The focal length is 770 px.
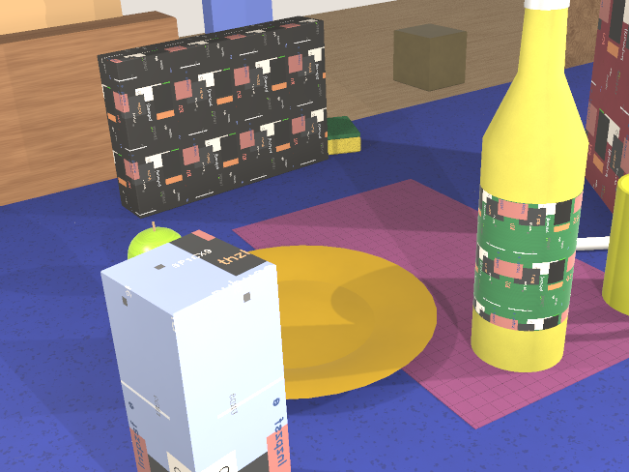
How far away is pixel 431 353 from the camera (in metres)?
0.66

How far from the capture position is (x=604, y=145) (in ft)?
3.02

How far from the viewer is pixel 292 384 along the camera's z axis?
0.61m

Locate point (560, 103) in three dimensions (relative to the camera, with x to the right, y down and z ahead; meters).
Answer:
(0.174, -0.093, 0.552)

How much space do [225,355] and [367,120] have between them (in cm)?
88.7

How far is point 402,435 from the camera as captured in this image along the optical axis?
0.57 m

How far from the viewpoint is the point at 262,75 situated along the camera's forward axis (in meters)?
0.98

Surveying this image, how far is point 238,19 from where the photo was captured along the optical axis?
2.80 m

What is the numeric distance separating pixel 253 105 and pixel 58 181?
1.11 m

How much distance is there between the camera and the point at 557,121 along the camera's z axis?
1.810 ft

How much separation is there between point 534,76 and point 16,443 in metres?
0.47

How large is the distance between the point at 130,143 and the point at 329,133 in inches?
12.72

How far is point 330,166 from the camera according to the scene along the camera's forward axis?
3.522ft

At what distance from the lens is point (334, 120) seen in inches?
46.00

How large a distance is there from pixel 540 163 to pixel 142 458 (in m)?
0.34

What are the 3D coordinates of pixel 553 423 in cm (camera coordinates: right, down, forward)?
(17.7, 13.9, 57.9)

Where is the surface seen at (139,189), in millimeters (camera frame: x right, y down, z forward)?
(-214, -57, 926)

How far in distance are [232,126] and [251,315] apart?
593 mm
